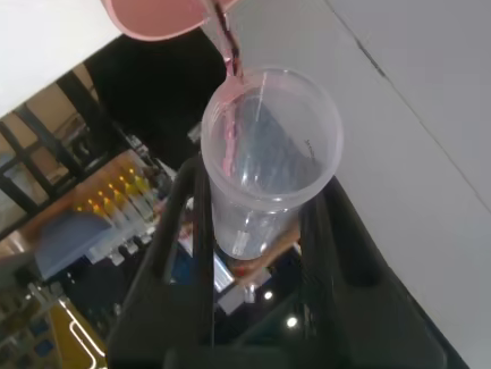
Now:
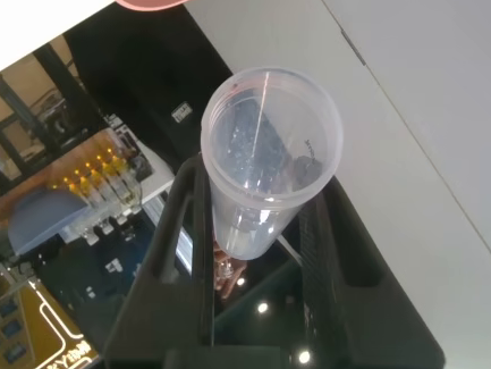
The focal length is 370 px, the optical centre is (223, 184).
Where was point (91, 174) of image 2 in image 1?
[114, 194]
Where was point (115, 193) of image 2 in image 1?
[138, 212]
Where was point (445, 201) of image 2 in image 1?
[478, 213]
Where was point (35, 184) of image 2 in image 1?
[61, 207]
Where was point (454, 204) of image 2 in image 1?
[488, 217]
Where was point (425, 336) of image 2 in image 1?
on the gripper
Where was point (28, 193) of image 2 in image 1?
[55, 216]
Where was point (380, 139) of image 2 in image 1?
[404, 150]
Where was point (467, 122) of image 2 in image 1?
out of view
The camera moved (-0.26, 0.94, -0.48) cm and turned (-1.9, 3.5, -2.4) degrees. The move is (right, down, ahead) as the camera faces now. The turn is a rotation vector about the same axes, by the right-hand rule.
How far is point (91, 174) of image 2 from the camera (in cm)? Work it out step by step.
Same point in image 1: (114, 194)
Lens distortion: small
Without the rotation = (114, 194) rotated by (1.9, -3.5, 2.4) degrees = (89, 177)
Shift in y = 177 - 174 = 3 px, too small to triangulate
Estimated depth ≈ 105.5 cm
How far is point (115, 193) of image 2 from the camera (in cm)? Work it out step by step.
Same point in image 1: (138, 212)
Lens distortion: small
Without the rotation = (138, 212) rotated by (1.9, -3.5, 2.4) degrees = (113, 196)
Shift in y = 196 - 193 = 3 px, too small to triangulate
Estimated depth ≈ 114.7 cm
